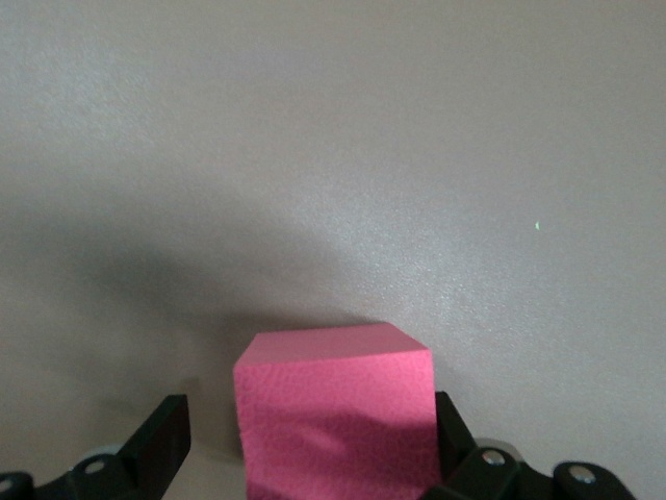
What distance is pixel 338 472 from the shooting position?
0.12m

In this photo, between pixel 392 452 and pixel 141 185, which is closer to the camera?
pixel 392 452

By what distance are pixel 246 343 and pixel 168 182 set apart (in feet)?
0.25

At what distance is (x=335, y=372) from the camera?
4.66 inches

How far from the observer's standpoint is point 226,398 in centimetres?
16.8

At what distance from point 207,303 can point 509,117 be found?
0.511 ft

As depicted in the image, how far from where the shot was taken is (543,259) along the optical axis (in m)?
0.18

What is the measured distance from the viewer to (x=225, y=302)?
169 mm

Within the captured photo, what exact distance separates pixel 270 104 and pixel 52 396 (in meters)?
0.15

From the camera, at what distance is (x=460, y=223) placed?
0.18m

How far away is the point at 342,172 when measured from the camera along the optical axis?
174 millimetres

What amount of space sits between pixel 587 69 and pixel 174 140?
7.41 inches

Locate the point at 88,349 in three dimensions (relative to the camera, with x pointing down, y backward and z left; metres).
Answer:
(0.040, -0.165, 0.102)

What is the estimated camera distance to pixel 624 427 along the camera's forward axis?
18.0cm

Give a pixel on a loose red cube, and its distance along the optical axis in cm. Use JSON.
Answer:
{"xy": [333, 401], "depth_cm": 11.8}

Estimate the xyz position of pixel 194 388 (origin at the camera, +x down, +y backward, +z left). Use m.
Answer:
(0.057, -0.168, 0.059)

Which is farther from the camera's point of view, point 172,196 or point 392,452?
point 172,196
